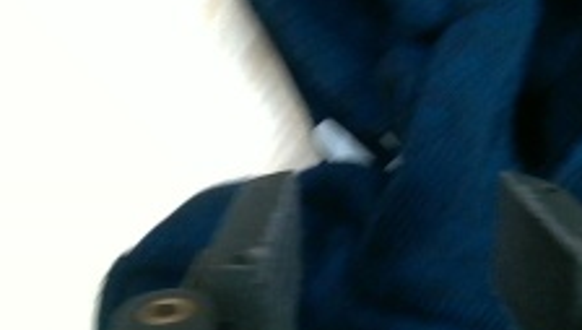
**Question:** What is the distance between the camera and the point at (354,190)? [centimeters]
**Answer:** Roughly 20.1 cm.

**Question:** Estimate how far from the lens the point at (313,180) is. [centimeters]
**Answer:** Roughly 20.7 cm.

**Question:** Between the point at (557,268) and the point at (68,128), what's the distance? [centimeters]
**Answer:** Roughly 20.2 cm.

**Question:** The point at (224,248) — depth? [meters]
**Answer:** Roughly 0.080 m.

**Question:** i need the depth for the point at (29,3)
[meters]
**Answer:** Roughly 0.252 m.

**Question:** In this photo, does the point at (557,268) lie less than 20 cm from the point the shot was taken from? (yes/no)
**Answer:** Yes.

